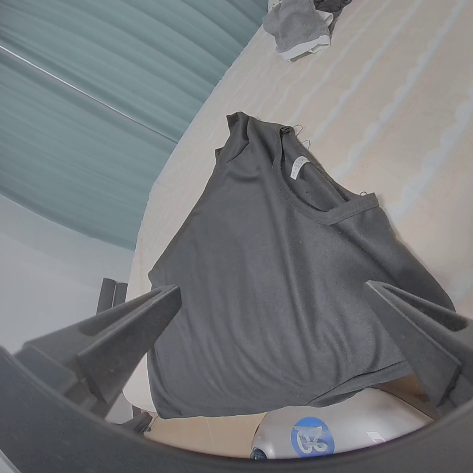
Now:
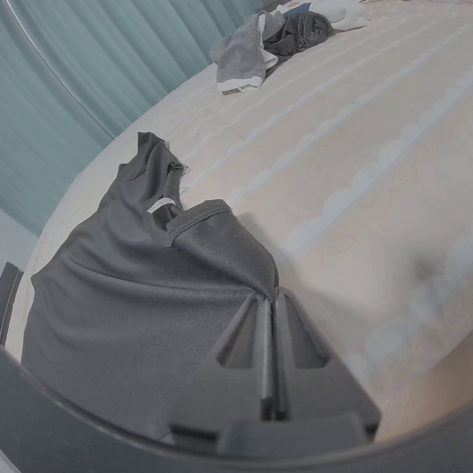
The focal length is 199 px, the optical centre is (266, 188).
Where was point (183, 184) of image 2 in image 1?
[304, 140]
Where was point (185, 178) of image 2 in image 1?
[303, 135]
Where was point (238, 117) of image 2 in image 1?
[328, 73]
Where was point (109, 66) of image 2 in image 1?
[150, 79]
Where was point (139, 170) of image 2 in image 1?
[239, 147]
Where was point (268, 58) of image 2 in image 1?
[325, 16]
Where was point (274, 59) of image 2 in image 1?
[330, 16]
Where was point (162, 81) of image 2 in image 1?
[204, 76]
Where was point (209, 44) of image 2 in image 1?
[238, 27]
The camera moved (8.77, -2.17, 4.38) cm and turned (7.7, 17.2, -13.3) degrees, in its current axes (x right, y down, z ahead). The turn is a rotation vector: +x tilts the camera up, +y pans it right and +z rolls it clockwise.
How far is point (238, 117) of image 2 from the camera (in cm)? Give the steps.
In image 1: (328, 73)
Lens distortion: too large to triangulate
Depth by eye ≈ 30.0 cm
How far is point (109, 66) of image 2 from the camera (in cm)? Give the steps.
In image 1: (150, 79)
Lens distortion: too large to triangulate
Depth by eye ≈ 109.3 cm
